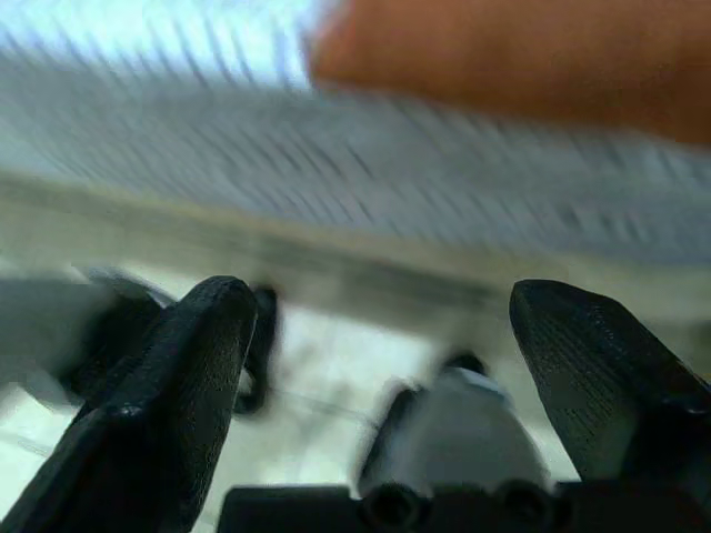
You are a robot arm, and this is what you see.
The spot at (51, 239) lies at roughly 80.4 centimeters from the camera.
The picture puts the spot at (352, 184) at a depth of 26.5 centimeters.
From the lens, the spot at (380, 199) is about 27.4 centimeters away.
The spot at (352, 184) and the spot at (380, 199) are 2.0 centimeters apart.
